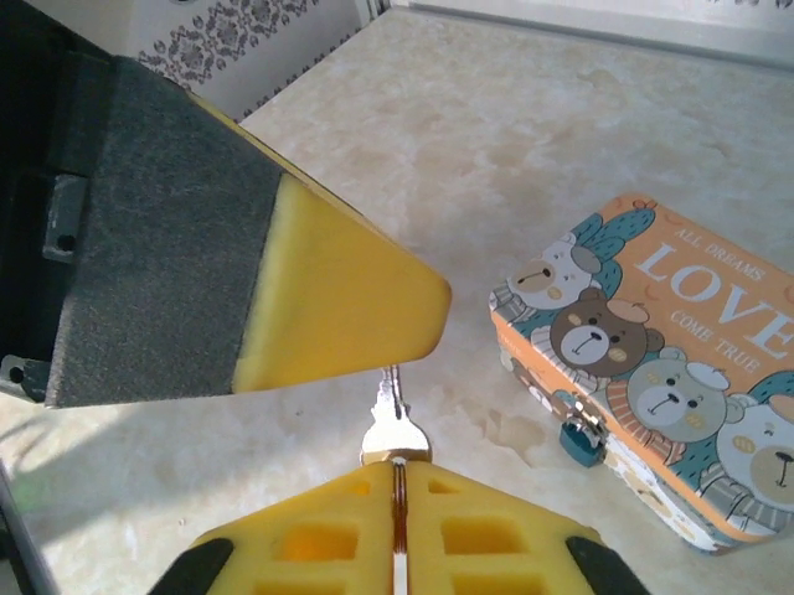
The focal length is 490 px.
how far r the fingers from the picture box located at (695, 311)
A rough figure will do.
0.23 m.
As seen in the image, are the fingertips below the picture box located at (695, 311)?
Yes.
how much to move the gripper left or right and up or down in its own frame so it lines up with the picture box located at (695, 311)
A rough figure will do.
Right: 0.16 m, down: 0.04 m.
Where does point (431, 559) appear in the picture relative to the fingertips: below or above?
Below.
